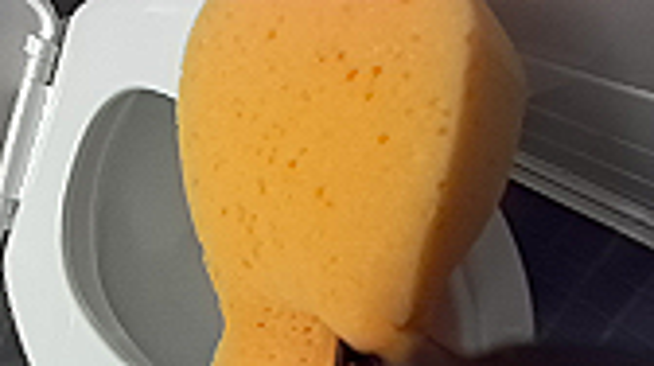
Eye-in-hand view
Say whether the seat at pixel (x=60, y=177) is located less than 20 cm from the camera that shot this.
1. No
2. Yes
1.
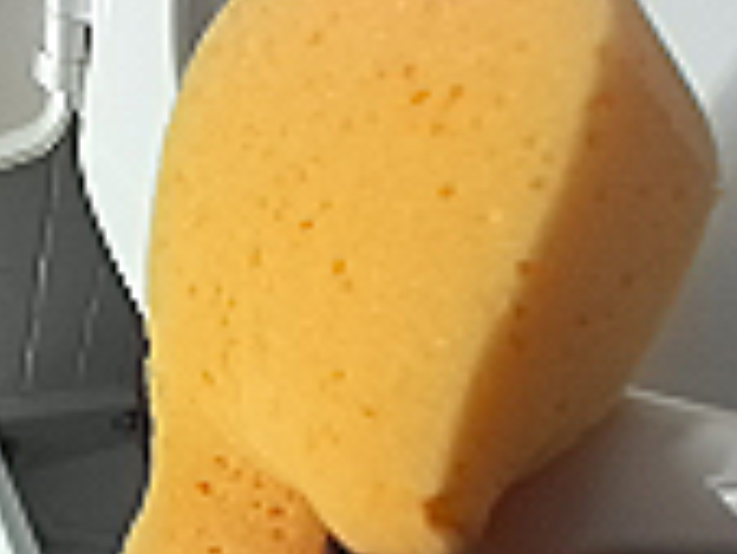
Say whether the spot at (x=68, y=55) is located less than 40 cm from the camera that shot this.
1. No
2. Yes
2.
